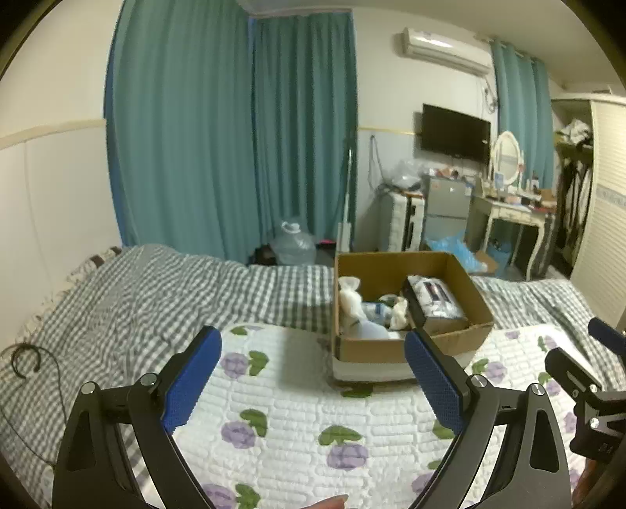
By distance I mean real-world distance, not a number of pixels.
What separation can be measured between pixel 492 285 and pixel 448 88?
6.783ft

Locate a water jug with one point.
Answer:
[294, 243]

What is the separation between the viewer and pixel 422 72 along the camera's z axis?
1.477 metres

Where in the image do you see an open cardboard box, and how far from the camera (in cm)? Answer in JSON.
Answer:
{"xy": [373, 350], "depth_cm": 25.8}

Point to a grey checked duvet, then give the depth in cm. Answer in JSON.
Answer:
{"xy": [137, 298], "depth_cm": 44.3}

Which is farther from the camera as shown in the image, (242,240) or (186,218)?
(242,240)

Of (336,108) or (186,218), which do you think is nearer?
(186,218)

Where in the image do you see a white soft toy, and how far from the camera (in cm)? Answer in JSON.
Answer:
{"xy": [352, 304], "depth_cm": 35.2}

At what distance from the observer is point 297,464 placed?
212 millimetres

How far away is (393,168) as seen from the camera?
6.318 feet

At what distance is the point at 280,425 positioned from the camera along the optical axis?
0.844ft

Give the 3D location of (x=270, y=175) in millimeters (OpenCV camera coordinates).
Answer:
(-371, -808, 2107)

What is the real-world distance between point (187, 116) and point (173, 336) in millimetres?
1204

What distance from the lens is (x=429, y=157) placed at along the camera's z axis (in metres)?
1.813

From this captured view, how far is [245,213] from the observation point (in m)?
1.963

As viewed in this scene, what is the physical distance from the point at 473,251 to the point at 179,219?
92.48 inches

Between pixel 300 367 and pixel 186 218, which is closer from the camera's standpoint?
pixel 300 367

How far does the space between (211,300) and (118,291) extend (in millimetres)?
299

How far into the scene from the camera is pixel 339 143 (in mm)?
1964

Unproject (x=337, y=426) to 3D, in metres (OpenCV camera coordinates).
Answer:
(0.033, 0.207, 0.255)

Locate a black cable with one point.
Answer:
(24,360)

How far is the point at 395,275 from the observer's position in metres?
0.421

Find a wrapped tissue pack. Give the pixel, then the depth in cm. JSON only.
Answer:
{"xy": [436, 300], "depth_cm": 33.0}
